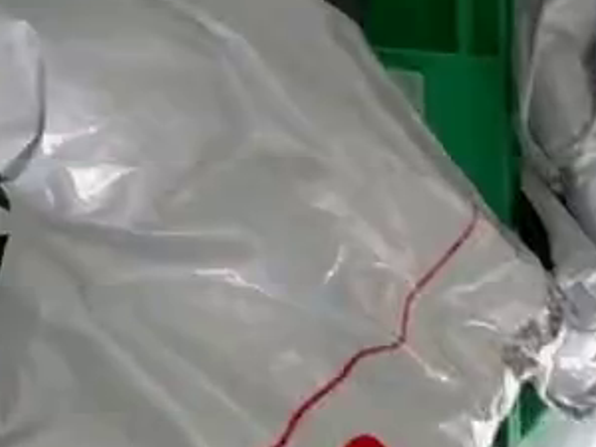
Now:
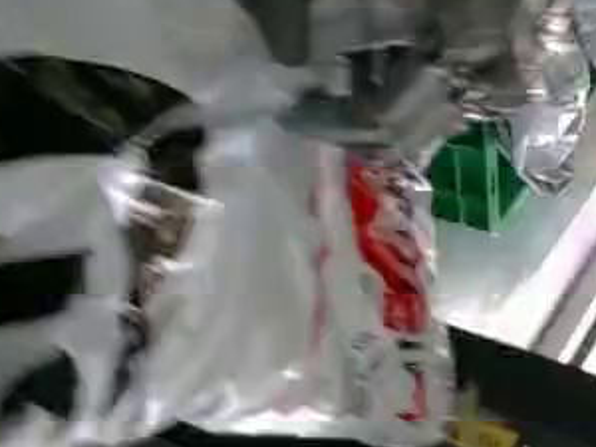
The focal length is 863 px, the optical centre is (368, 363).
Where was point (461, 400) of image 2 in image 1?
out of view
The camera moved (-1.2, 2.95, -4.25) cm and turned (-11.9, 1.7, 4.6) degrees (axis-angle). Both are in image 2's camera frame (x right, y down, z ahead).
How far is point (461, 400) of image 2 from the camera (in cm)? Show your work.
In image 1: out of view, so can't triangulate
Depth by eye ≈ 46.8 cm
